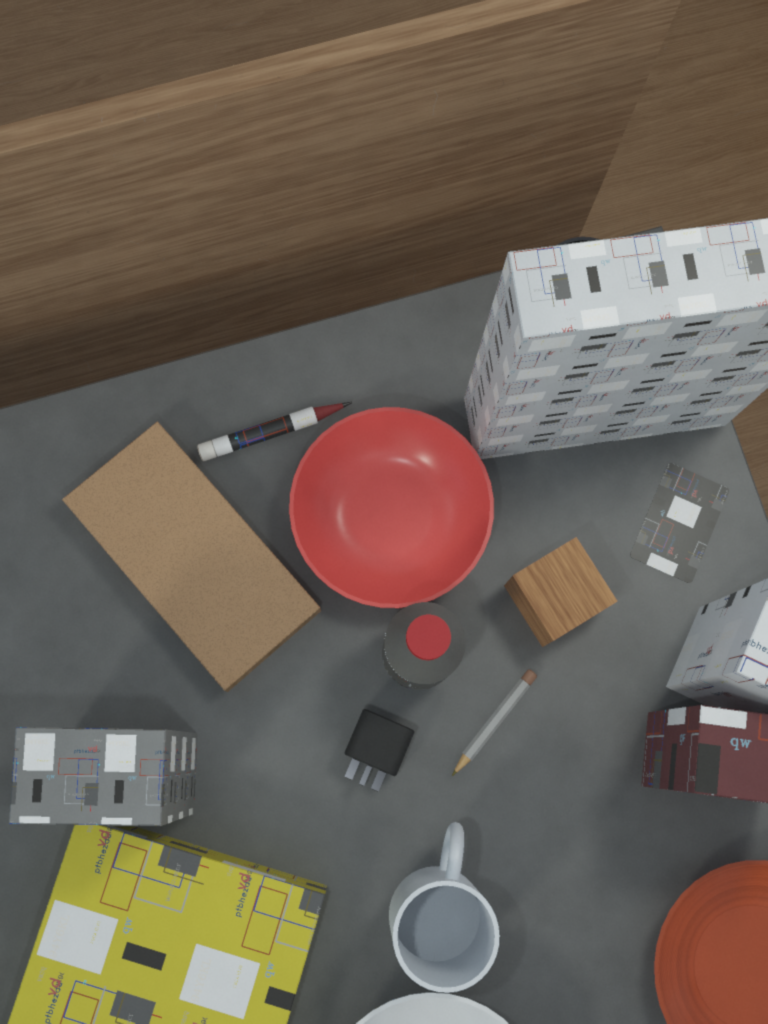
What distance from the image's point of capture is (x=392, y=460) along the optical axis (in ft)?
3.273

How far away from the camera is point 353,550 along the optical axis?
98.4 cm

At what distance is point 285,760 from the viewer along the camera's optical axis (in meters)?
0.956

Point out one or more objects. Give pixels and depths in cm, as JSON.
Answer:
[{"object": "mug", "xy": [443, 923], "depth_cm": 93.1}, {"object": "marker", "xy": [266, 430], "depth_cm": 99.1}]

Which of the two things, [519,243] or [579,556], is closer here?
[579,556]

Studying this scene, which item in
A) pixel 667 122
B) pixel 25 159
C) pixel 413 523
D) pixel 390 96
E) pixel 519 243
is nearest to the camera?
pixel 25 159

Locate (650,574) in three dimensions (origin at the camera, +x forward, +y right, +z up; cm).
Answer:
(99.0, 21.4, -5.0)

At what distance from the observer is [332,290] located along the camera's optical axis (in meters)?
1.266

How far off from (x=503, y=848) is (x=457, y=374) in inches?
14.94

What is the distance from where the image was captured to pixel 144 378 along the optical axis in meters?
1.012

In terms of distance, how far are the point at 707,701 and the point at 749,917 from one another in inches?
6.50

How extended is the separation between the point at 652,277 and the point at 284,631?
0.400 metres

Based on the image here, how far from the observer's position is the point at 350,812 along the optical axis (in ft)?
3.114

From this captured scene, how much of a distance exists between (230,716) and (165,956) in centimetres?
18.2

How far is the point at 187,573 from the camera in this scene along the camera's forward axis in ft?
3.135

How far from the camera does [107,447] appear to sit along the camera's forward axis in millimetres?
1000

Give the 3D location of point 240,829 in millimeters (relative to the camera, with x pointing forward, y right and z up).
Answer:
(945, -110, -243)

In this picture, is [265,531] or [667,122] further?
[667,122]
